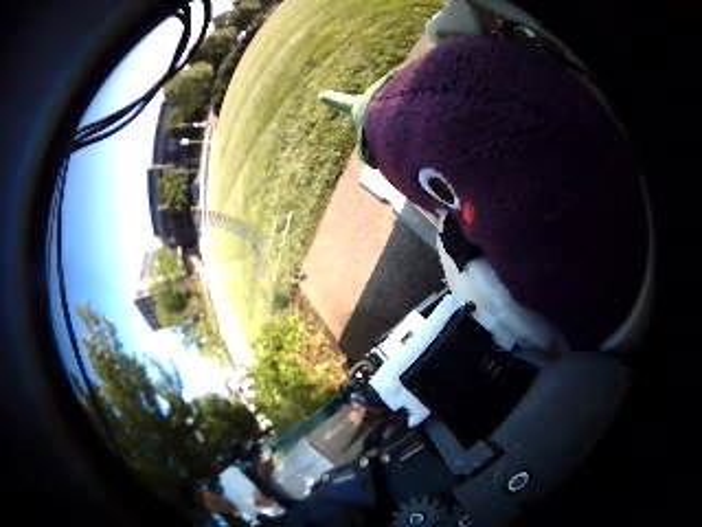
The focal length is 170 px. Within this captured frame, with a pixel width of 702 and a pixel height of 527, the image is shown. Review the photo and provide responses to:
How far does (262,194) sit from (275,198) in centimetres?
52.9

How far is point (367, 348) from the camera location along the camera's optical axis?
1475mm

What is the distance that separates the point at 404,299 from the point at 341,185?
1015mm

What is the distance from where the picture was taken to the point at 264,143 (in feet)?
6.88

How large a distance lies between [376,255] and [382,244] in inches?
4.05

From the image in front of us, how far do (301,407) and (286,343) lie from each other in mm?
725

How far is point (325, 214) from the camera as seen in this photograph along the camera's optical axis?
1.48 metres

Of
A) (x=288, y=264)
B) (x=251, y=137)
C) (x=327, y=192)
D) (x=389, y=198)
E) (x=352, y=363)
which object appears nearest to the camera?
(x=389, y=198)

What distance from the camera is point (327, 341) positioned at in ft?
6.33

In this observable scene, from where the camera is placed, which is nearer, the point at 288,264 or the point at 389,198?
the point at 389,198

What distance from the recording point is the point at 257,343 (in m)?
1.63

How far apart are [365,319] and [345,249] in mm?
643

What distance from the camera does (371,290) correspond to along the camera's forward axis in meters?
1.31

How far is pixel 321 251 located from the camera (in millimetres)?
1626

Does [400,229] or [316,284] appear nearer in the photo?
[400,229]

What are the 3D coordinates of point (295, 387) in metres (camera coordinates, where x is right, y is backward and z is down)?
(-0.557, -1.405, 1.324)

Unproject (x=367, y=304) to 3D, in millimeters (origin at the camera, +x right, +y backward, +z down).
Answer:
(156, -1367, 372)

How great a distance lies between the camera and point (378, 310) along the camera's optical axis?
129.8 centimetres

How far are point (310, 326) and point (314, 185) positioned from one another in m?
1.64

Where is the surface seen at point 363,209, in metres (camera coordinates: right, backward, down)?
(0.105, -1.203, -0.372)

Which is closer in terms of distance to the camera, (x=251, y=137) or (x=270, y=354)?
(x=270, y=354)

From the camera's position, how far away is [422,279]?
1.00m

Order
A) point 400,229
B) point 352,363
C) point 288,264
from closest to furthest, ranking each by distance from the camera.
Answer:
1. point 400,229
2. point 352,363
3. point 288,264
